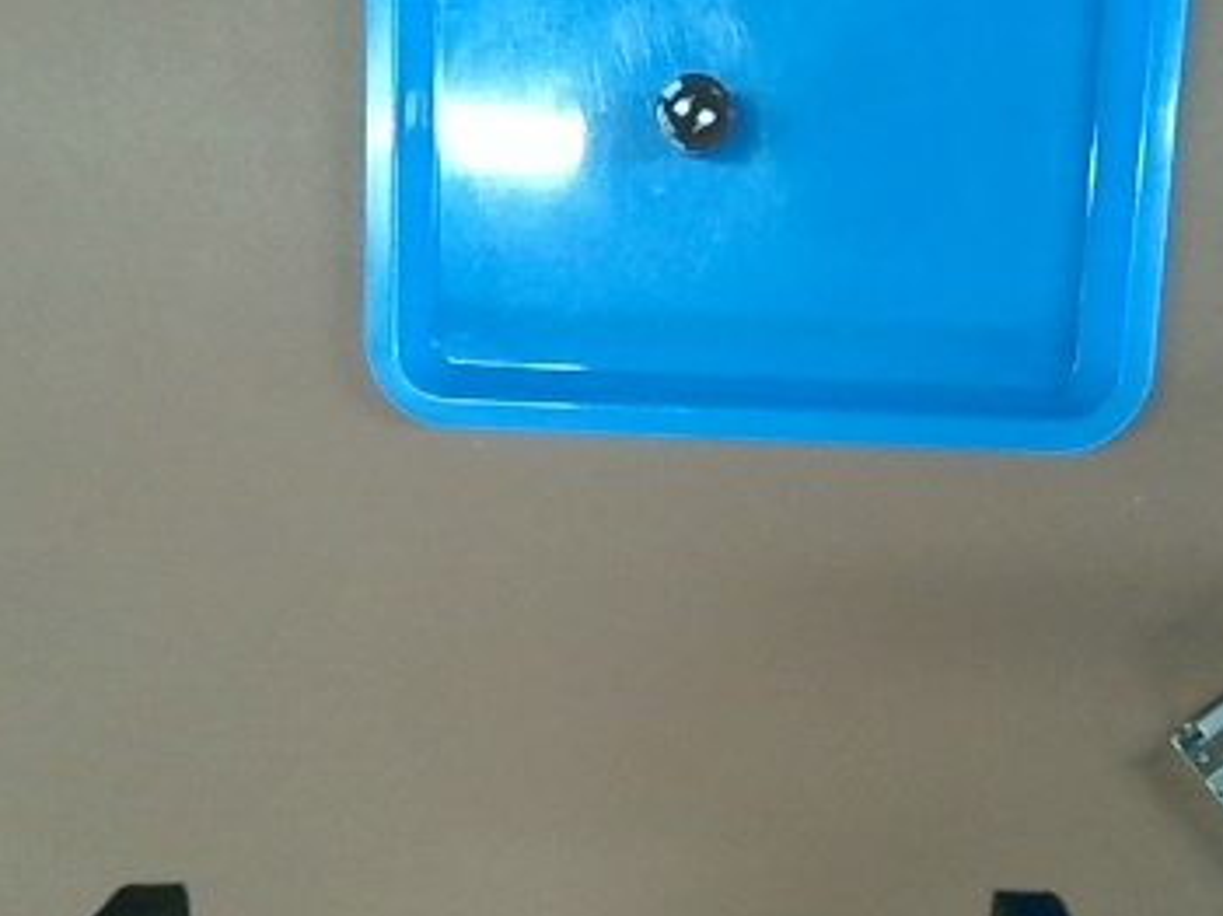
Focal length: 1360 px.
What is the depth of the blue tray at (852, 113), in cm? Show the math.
Actual size: about 33.2 cm
Edge pixels: (368, 97), (1172, 124)
Size in pixels = sqrt((1172 - 368)^2 + (124 - 97)^2) = 804 px
Depth = focal length * actual size / size in pixels = 1360 * 33.2 / 804 = 56.2 cm
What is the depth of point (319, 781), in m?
0.639
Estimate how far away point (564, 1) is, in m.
0.577
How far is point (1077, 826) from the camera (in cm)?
63.2
